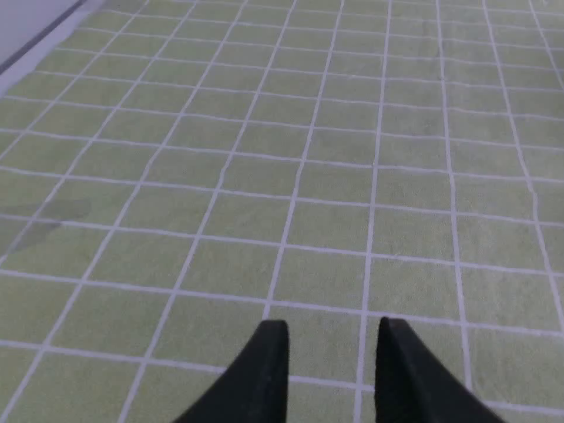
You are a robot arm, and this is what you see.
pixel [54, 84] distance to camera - 18 in.
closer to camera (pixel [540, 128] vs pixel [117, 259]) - Pixel [117, 259].
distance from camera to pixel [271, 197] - 14 in.
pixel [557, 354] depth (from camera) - 10 in.
